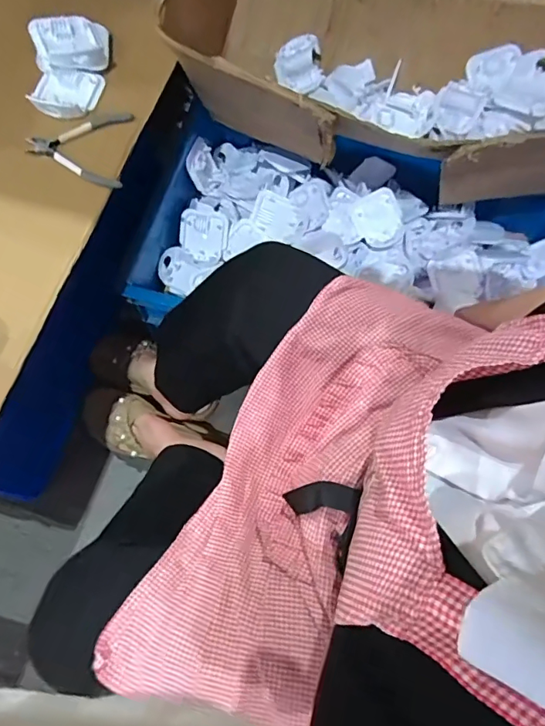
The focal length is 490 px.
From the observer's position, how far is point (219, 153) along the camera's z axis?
40.67 inches

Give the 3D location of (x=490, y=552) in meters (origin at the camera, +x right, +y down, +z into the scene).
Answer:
(0.092, 0.079, 0.204)

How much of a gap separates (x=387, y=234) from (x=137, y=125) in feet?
1.563

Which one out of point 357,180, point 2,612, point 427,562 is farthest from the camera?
point 357,180

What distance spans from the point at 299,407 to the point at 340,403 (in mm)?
48

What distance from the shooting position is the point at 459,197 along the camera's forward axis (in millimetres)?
838

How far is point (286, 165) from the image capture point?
937mm

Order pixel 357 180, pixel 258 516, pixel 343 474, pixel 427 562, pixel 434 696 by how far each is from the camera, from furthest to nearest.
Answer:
pixel 357 180
pixel 258 516
pixel 343 474
pixel 427 562
pixel 434 696

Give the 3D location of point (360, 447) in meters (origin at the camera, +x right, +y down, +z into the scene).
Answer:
(0.083, 0.079, 0.457)

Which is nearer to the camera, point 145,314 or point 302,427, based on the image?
point 302,427

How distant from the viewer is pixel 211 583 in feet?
1.544

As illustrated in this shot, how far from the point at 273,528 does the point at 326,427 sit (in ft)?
0.384

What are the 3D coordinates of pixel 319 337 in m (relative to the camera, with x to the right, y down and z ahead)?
(0.052, -0.028, 0.529)

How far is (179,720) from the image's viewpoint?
22.2 centimetres

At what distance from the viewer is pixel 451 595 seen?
0.750 feet

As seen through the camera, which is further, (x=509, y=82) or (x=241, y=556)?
(x=509, y=82)

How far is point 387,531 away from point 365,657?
0.270 ft

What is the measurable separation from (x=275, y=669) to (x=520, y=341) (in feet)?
1.083

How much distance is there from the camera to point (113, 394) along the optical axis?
92.8 cm

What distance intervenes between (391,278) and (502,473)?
0.682 m

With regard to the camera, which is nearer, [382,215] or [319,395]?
[319,395]

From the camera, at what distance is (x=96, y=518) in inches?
34.76

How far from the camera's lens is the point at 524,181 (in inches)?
30.63
